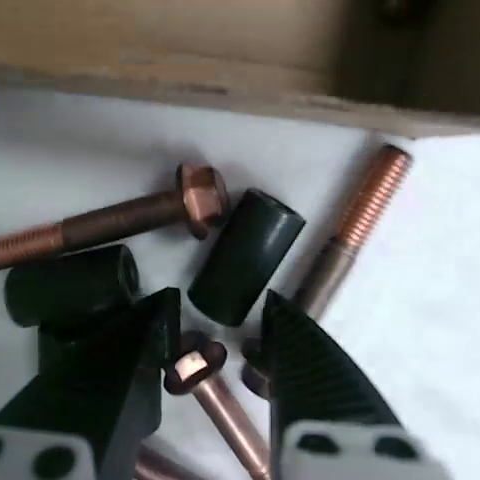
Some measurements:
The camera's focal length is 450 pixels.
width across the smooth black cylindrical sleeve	2 centimetres
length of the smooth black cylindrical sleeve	4 centimetres
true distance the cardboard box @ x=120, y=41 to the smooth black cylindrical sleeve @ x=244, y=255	7 centimetres
